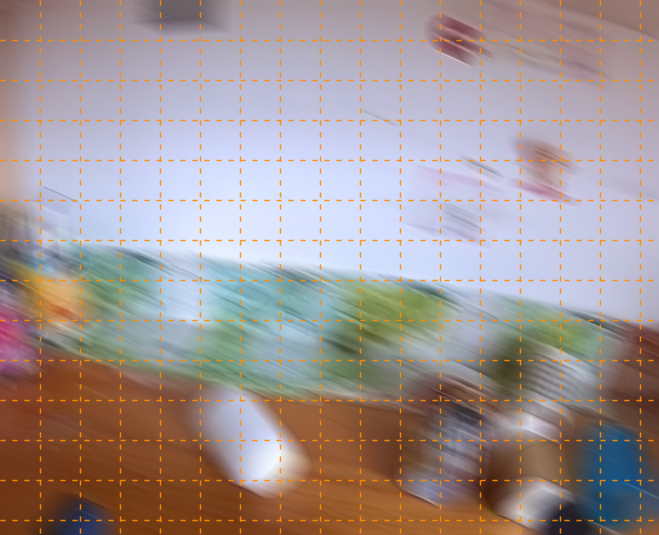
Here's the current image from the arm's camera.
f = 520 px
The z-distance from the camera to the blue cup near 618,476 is 15.4 inches.
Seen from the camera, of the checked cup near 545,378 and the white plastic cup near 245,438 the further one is the checked cup.
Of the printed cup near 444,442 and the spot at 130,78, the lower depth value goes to the printed cup near 444,442.
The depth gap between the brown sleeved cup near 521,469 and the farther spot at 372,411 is 5.1 inches.
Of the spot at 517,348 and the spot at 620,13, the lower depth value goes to the spot at 620,13.
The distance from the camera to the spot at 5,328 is 20.2 inches.
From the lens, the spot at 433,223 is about 21.6 inches away.
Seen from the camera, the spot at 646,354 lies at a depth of 22.0 inches.
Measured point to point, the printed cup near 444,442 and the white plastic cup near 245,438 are 6.9 inches apart.
